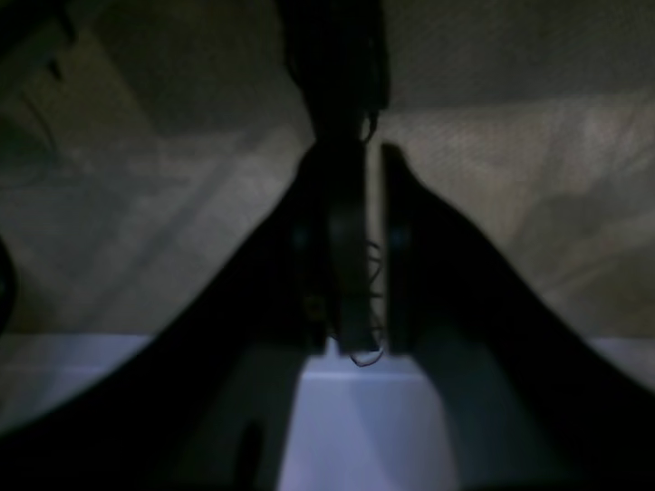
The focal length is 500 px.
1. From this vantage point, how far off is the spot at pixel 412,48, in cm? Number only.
61.3
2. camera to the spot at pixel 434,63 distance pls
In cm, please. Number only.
62.4
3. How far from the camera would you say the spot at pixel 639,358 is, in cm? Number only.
106.1
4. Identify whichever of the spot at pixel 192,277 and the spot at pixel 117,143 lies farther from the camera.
spot at pixel 192,277
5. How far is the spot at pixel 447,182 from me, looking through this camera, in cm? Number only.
78.2
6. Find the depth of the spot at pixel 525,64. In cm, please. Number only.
60.4
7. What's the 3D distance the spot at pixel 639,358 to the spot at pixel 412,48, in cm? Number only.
89.2
